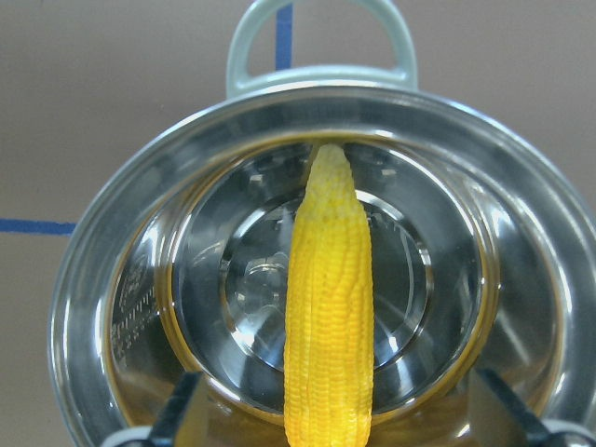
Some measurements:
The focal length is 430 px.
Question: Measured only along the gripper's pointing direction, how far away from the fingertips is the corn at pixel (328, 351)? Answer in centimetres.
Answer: I'd say 6.2 centimetres.

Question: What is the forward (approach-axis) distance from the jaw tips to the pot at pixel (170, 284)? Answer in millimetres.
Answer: Roughly 101 millimetres ahead of the tips.

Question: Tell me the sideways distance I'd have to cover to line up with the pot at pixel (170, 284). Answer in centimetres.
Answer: Best guess: 9.1 centimetres to the left.

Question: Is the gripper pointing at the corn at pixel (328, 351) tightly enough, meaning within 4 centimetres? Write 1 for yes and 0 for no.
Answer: 1

